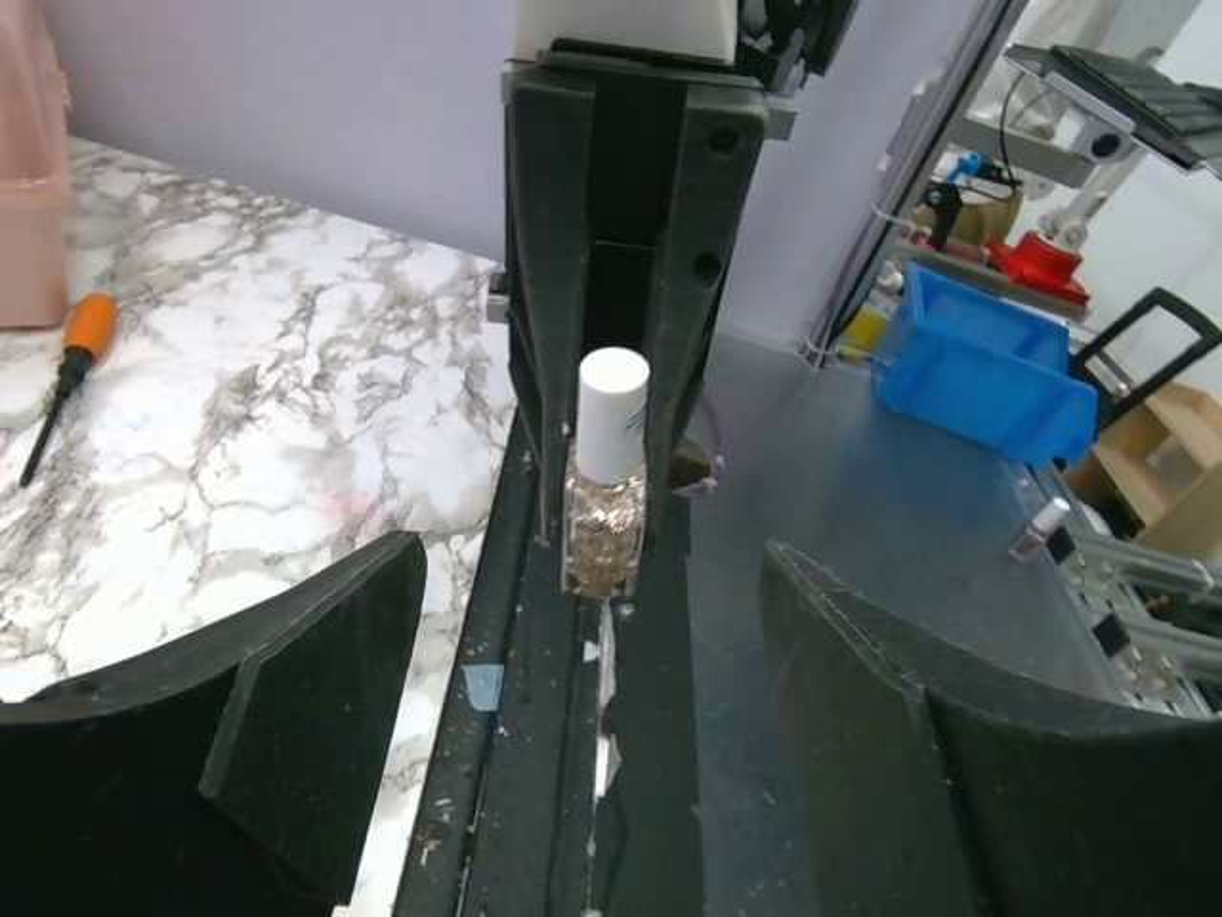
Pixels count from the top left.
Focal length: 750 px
Would you say the white brush cap at (613, 377) is wider than 0.04 metres? no
The length of the white brush cap at (613, 377) is what? Use metres. Leave out the unit. 0.033
